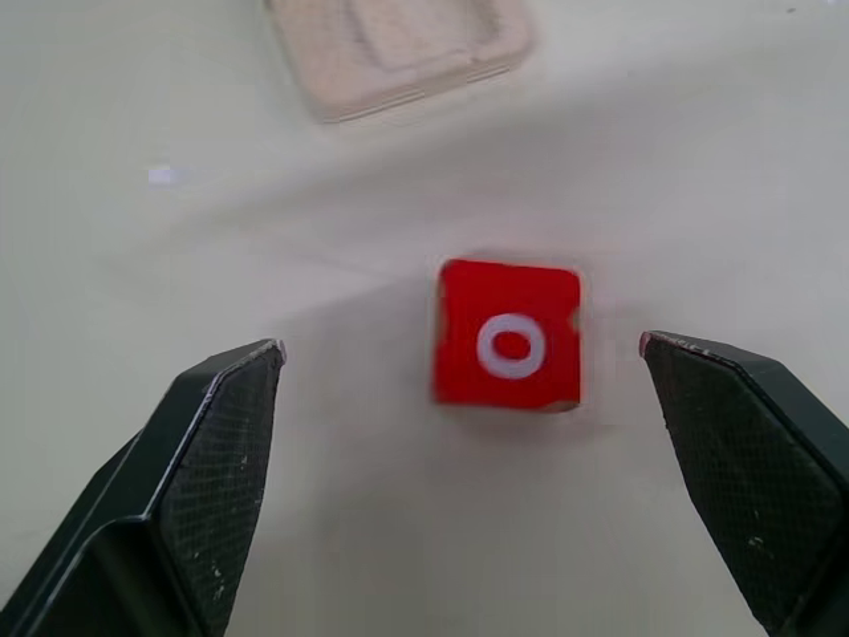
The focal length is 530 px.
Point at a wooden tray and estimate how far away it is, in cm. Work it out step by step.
Position in the image: (398, 47)
Opposite edges: (288, 61), (522, 61)
Span in the image = 522 − 288 = 234 px
Physical span ≈ 5.6 cm
Distance from the camera = focal length × physical span / span in the image = 530 × 5.6 / 234 = 12.7 cm
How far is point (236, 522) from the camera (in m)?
0.074
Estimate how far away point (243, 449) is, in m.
0.078
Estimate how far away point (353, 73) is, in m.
0.123
